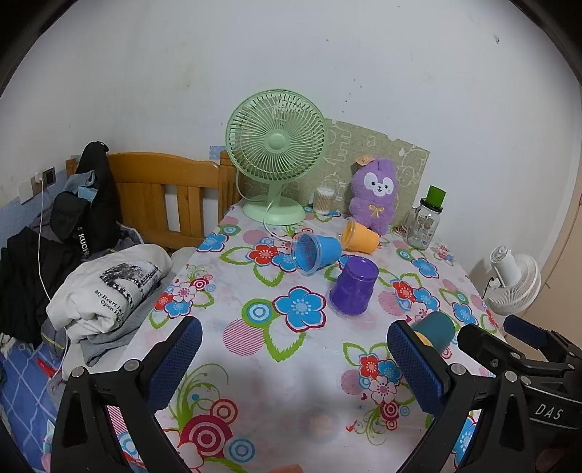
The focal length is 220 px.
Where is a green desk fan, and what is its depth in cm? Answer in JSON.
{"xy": [275, 132], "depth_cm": 40.1}
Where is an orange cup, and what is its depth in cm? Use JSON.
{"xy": [356, 237], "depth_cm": 47.8}
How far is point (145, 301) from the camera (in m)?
0.444
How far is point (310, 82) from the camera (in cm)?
50.3
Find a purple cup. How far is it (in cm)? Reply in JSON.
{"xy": [350, 294], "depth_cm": 32.4}
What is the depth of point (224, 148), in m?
0.623
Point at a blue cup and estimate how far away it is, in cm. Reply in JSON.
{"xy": [312, 251], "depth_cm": 42.1}
